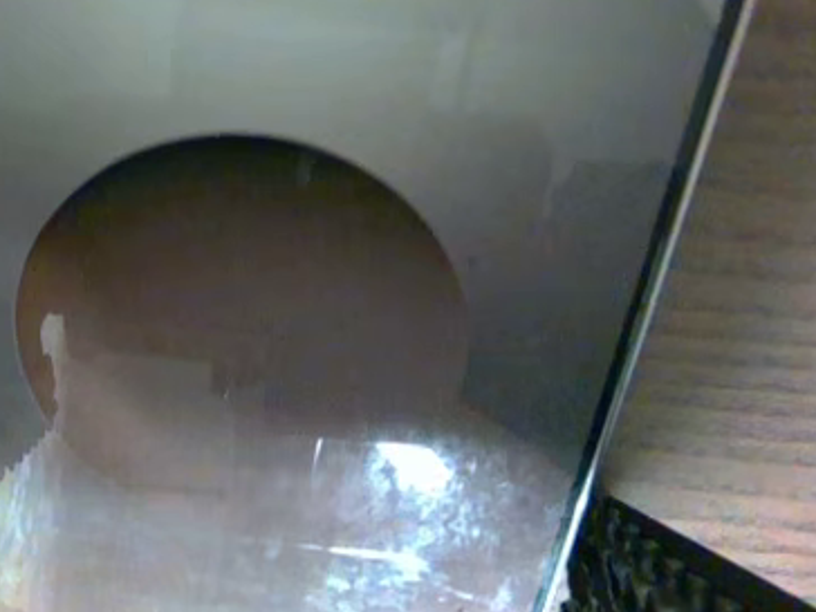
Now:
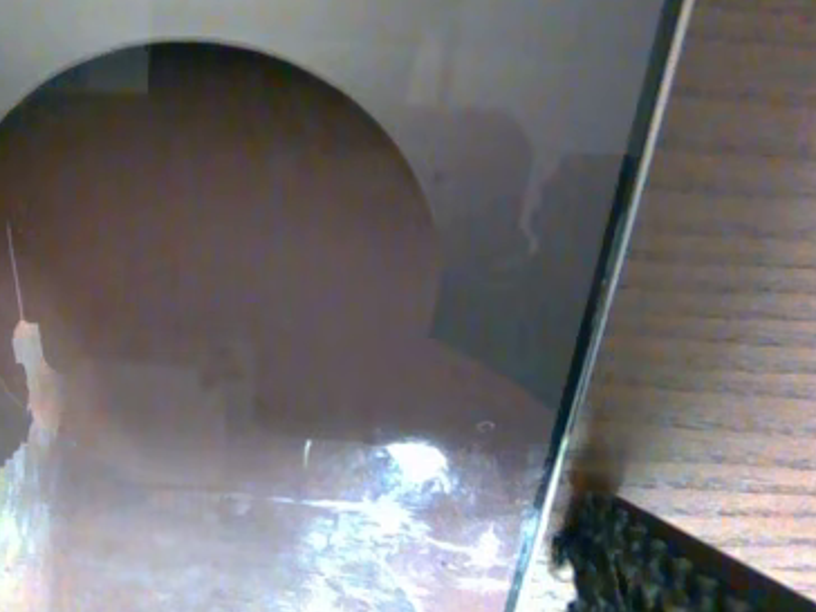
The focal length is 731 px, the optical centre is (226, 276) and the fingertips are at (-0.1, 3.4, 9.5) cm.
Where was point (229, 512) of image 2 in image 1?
[257, 554]
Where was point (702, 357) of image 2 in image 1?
[702, 377]
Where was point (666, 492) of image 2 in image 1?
[659, 494]
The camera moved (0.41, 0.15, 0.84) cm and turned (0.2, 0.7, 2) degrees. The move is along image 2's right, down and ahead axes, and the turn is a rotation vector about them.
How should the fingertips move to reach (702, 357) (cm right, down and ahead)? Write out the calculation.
In image 1: (702, 377)
Lens distortion: small
Without the rotation = (702, 377) rotated by (-0.2, -0.7, -2) degrees = (693, 362)
Shift in x = 693 - 702 = -9 px, too small to triangulate
Depth by eye ≈ 8.5 cm
Right of the camera = (x - centre x) * depth / focal length = (702 - 226) * 8.5 / 731 = 5.5 cm
Down from the camera = (y - centre y) * depth / focal length = (357 - 276) * 8.5 / 731 = 0.9 cm
Offset = (right, down, depth) - fingertips = (5.5, 0.9, 8.5) - (-0.1, 3.4, 9.5) = (5.6, -2.5, -1.0) cm
Between the fingers? no
